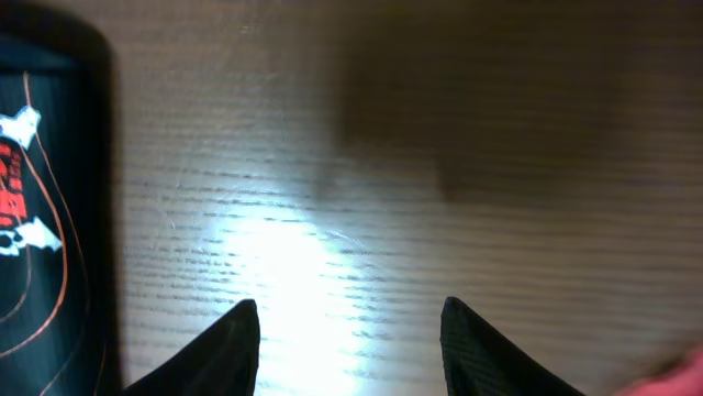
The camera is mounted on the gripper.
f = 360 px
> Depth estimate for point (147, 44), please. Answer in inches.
I'd say 4.5 in.
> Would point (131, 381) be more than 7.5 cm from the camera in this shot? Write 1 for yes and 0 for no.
1
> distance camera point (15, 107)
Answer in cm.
Estimated at 9.7 cm.
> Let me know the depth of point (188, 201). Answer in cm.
12.8 cm or so.
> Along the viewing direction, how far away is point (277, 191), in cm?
That's 12.6 cm.
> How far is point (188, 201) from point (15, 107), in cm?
That's roughly 5.3 cm.
